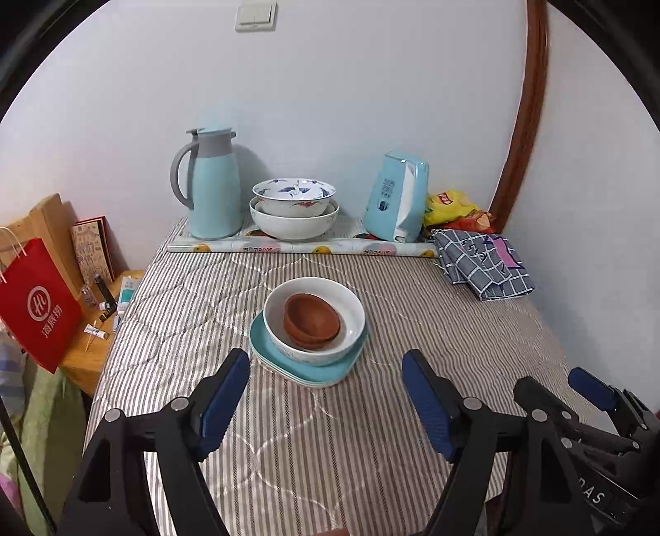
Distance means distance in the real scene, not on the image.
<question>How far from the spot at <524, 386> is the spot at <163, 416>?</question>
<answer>Estimated: 185 millimetres.</answer>
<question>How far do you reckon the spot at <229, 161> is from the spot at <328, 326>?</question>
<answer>They're about 388 millimetres apart.</answer>
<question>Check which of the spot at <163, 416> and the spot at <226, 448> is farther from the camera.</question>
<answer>The spot at <226, 448> is more distant.</answer>
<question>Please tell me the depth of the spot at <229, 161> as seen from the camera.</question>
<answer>Maybe 447 millimetres.</answer>
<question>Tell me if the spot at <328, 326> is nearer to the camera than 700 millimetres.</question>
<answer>Yes</answer>
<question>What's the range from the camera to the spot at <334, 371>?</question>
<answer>About 287 millimetres from the camera.</answer>
